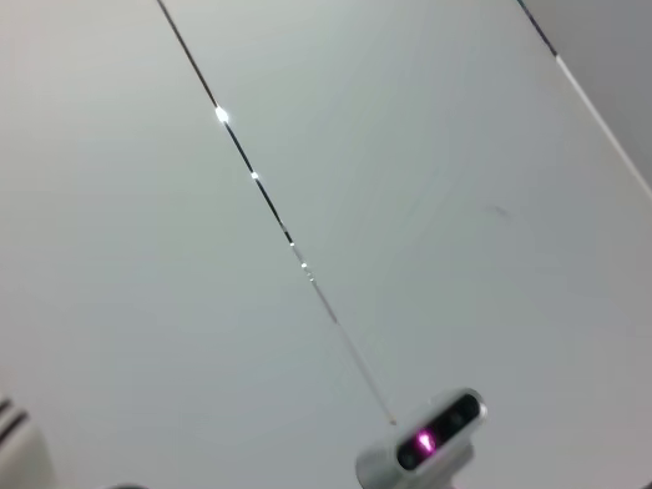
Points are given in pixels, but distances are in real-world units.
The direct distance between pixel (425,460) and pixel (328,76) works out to 55.9 cm.
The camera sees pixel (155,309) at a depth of 84.8 cm.
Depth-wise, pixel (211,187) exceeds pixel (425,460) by 39.7 cm.
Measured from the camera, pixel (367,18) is 94.0 cm away.
